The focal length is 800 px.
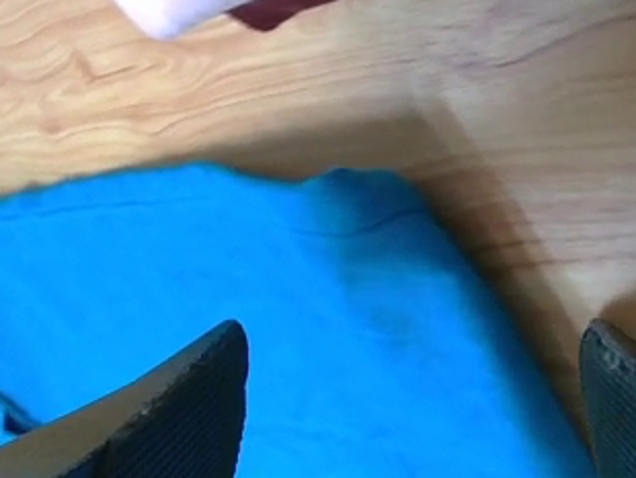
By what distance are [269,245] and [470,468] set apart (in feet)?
0.240

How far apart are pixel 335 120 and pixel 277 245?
0.145 feet

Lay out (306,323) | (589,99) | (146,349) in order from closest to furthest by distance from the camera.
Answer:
(589,99), (306,323), (146,349)

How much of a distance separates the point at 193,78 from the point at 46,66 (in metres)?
0.067

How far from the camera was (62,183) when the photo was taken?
0.264 m

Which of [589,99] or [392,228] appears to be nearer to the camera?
[589,99]

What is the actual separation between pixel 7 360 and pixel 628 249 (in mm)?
349

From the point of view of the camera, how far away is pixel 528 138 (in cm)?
13.2

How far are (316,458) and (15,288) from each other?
0.532 feet

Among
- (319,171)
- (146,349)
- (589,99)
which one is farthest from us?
(146,349)

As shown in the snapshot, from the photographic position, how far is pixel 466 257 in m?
0.154

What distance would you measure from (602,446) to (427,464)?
76 mm

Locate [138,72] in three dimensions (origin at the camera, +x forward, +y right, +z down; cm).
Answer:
(20.4, -4.4, -4.1)

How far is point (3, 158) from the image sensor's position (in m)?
0.291

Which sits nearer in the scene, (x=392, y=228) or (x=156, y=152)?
(x=392, y=228)

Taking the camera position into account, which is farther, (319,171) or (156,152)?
(156,152)

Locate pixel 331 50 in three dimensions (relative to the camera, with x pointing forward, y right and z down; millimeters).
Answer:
(154, 3, -36)

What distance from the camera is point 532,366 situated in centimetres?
15.6

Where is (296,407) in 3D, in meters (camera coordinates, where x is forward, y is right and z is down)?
(0.235, -0.006, 0.049)

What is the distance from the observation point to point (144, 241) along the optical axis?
243 millimetres

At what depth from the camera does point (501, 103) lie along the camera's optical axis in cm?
13.2

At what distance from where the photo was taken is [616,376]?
0.124 m

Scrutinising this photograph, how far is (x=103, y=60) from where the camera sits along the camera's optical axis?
0.696 feet
